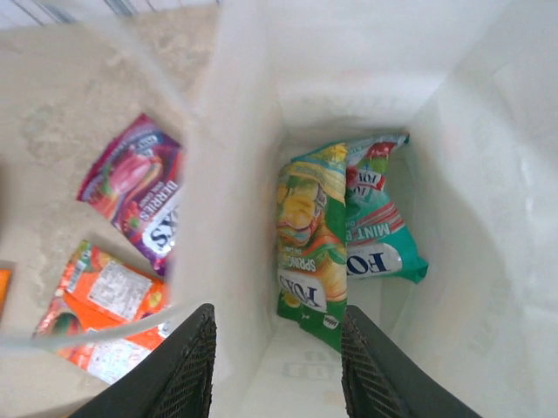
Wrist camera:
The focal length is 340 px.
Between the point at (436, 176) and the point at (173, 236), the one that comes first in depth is the point at (436, 176).
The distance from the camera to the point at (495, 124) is 19 centimetres.
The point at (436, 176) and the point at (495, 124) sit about 8 centimetres from each other.
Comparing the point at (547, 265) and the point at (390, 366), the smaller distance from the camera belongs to the point at (390, 366).
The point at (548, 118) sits 15 centimetres from the camera.
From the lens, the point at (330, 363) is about 26 centimetres away.
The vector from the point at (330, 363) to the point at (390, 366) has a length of 21 centimetres.
